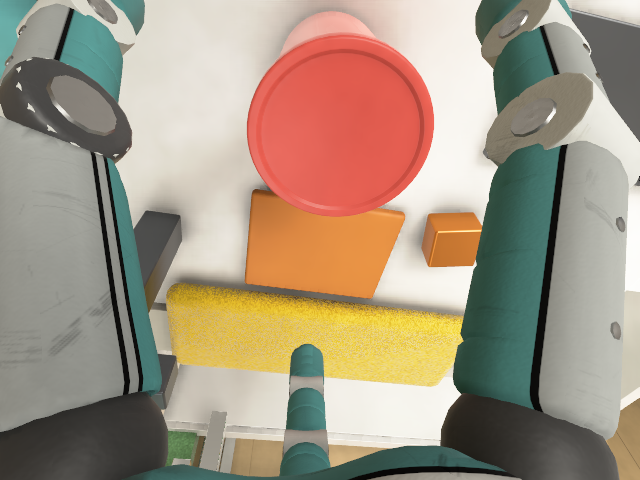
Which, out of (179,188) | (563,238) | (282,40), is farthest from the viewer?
(179,188)

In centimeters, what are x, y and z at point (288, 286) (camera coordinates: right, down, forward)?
(-3.8, 5.6, 42.9)

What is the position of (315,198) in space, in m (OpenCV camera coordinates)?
(-0.003, -0.024, 0.204)

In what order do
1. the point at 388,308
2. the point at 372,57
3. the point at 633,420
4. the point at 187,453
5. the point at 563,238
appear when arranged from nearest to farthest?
the point at 563,238, the point at 372,57, the point at 388,308, the point at 187,453, the point at 633,420

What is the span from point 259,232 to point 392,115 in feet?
0.762

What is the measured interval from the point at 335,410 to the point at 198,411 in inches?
19.48

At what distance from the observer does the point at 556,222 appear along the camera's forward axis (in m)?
0.048

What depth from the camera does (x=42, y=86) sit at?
5.2cm

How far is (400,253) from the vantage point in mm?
415

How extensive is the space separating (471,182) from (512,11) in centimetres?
29.6

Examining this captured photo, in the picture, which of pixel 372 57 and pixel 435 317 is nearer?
pixel 372 57

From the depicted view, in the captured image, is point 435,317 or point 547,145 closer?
point 547,145

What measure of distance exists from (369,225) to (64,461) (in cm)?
34.9

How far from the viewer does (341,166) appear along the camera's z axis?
191 millimetres

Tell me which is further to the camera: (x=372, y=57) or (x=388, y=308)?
(x=388, y=308)

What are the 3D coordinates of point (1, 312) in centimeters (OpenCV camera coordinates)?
(-3.6, 0.8, 4.0)

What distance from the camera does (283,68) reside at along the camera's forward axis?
15.9cm

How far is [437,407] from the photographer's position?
4.692 ft

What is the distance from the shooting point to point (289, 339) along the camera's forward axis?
0.458m

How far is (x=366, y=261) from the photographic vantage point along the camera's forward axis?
0.406 metres

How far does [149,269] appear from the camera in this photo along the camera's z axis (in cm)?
31.0

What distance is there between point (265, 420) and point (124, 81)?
124.3cm

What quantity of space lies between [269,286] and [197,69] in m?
0.243
